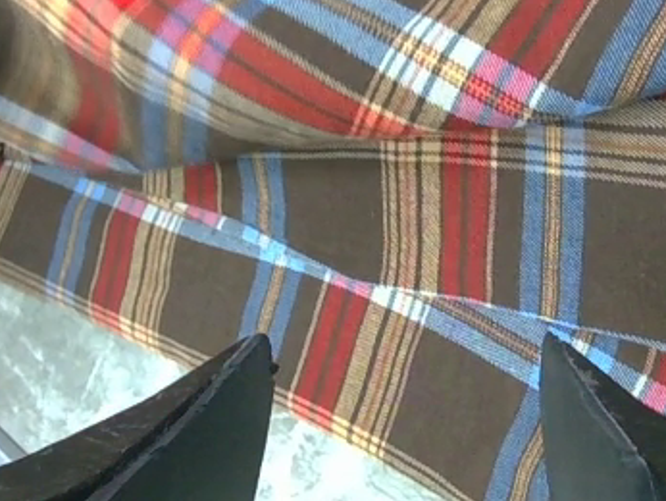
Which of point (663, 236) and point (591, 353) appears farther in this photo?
point (591, 353)

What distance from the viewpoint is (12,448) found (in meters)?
0.418

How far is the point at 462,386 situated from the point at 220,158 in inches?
4.80

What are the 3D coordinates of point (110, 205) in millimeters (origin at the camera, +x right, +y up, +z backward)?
(-96, 20, -344)

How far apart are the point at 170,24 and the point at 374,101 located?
0.242ft

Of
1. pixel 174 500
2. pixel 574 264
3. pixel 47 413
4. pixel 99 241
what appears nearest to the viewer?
pixel 174 500

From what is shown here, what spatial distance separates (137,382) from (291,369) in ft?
0.339

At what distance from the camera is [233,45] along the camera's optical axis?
0.241m

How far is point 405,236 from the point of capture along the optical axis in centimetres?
25.5

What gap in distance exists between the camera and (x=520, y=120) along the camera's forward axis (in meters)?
0.209

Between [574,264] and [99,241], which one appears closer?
[574,264]

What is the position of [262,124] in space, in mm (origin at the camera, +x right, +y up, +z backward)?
(-22, 41, -250)

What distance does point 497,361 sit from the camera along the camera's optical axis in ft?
0.782

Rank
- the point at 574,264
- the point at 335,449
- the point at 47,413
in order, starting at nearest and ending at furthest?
1. the point at 574,264
2. the point at 335,449
3. the point at 47,413

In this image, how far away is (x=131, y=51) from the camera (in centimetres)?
25.5

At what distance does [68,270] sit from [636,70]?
26.5 centimetres

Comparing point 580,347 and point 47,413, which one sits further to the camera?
point 47,413

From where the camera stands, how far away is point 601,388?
0.353 ft

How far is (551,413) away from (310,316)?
161mm

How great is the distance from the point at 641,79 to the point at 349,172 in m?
0.107

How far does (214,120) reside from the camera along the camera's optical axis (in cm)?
25.8

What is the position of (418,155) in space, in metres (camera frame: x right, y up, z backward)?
(0.028, 0.031, -0.247)

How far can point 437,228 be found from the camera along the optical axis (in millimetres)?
247
